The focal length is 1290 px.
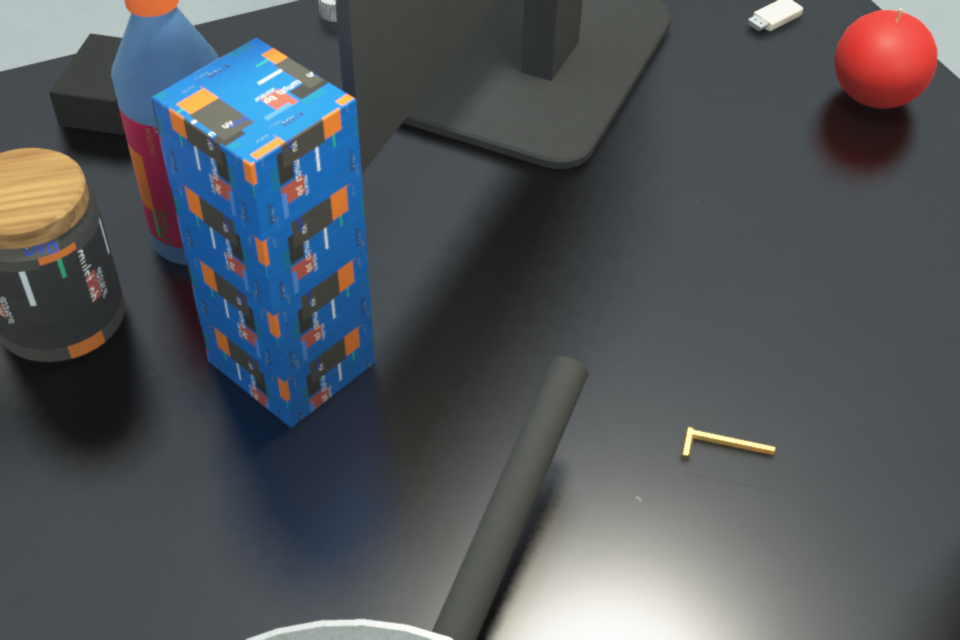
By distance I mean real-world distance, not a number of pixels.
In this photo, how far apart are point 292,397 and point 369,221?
178mm

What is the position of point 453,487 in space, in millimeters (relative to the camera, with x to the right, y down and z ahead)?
(-15, 95, 730)

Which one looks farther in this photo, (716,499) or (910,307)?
(910,307)

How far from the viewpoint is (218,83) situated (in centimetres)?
64.6

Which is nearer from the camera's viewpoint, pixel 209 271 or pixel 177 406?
pixel 209 271

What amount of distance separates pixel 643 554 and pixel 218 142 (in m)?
0.313

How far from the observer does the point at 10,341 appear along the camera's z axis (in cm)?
77.5

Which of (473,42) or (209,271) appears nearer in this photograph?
(209,271)

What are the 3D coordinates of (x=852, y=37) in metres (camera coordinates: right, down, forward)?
(0.269, -0.204, 0.932)

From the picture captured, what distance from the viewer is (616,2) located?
103.4cm

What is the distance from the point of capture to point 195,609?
2.219 feet

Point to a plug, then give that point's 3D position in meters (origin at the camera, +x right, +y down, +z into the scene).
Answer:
(775, 15), at (0.235, -0.242, 1.028)

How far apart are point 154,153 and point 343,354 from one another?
0.549ft

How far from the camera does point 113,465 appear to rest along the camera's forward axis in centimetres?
73.7

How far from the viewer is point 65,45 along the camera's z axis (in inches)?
89.66

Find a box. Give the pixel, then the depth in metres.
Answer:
(271, 224), 0.641 metres

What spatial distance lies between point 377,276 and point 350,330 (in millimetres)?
98

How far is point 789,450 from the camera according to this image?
2.463 ft

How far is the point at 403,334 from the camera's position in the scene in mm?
807
